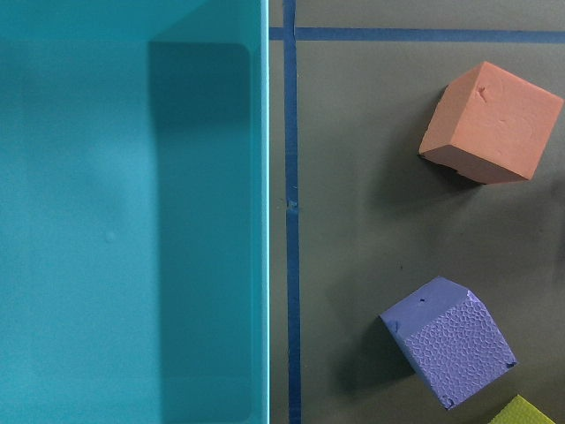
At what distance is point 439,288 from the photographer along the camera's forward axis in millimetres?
317

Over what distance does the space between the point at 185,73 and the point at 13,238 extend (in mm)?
184

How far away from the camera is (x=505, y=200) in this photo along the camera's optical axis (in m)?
0.34

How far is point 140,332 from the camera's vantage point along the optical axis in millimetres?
324

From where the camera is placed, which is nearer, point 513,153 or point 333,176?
point 513,153

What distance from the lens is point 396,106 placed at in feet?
1.08

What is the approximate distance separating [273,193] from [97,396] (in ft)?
0.70

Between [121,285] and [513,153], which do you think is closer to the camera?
[513,153]

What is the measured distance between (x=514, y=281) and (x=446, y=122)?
15.1 cm

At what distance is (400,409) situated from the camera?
0.34m

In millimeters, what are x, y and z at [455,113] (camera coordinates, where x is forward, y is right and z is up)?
(289, 121, 71)

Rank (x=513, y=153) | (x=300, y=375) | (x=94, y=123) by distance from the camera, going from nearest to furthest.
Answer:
(x=513, y=153)
(x=94, y=123)
(x=300, y=375)

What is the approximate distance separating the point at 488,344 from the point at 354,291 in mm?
102

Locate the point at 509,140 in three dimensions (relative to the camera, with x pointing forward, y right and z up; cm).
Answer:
(27.6, 15.3, 5.0)

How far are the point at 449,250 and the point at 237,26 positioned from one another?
23.9cm

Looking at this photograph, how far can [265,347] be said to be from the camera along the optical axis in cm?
23.1

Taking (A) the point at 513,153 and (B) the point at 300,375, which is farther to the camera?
(B) the point at 300,375

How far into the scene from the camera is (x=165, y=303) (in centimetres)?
32.4

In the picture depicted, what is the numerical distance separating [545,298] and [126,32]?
0.40m

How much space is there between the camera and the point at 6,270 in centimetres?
31.6

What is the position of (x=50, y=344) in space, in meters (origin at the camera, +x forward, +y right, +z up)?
(0.320, -0.182, -0.101)

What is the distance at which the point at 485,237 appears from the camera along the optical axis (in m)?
0.34

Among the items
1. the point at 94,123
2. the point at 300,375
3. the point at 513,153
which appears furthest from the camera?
the point at 300,375
